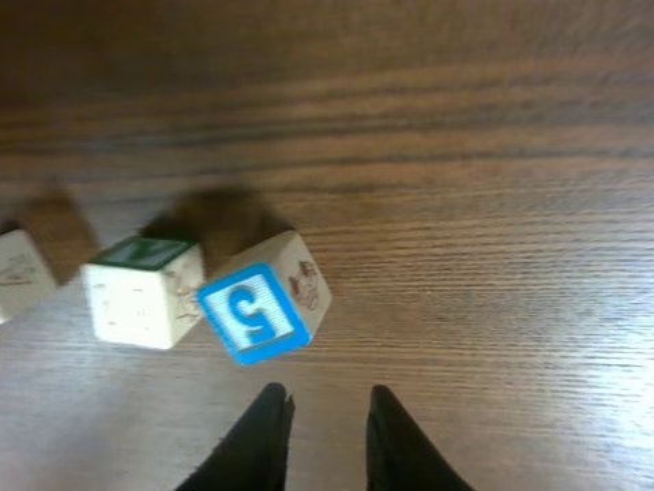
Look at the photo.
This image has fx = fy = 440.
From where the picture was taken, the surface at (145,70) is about 15.0 centimeters away.
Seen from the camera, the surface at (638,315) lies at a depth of 14.1 centimeters.
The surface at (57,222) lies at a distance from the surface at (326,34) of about 13.4 centimeters.
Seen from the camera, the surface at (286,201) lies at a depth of 15.5 centimeters.
